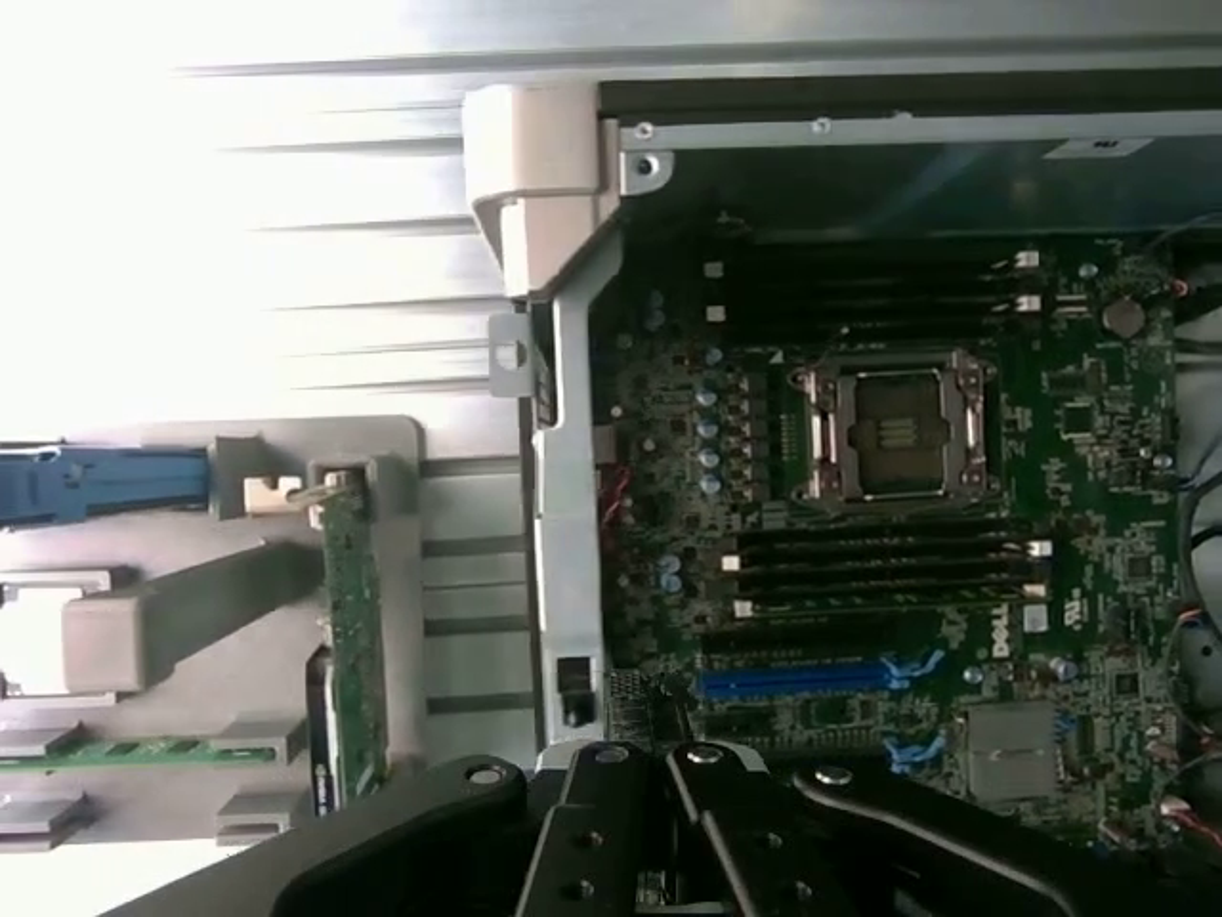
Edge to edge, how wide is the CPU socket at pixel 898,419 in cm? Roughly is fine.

~8 cm

